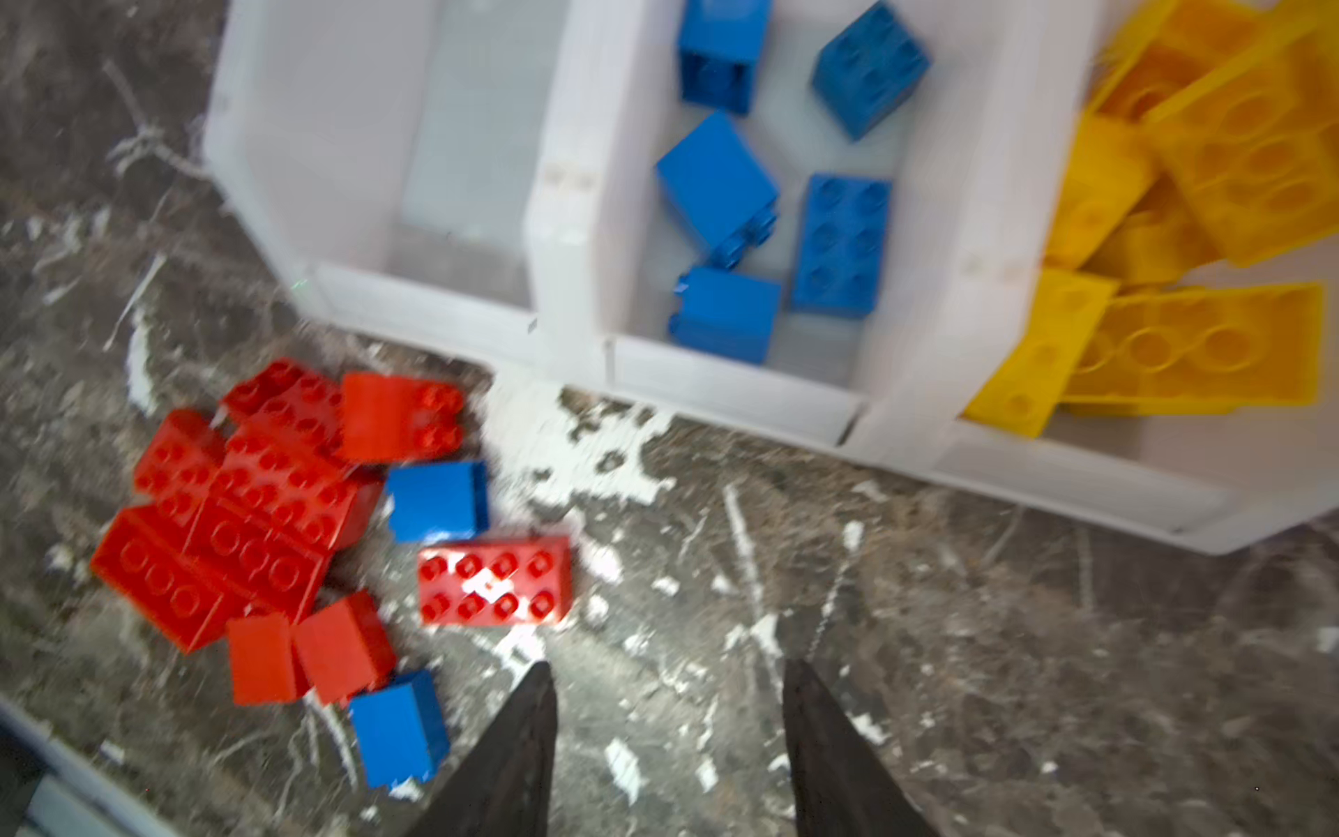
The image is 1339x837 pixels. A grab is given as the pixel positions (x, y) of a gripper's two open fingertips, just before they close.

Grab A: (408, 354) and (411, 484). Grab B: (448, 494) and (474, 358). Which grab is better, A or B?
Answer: A

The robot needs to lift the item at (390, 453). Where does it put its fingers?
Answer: [[417, 342], [423, 495]]

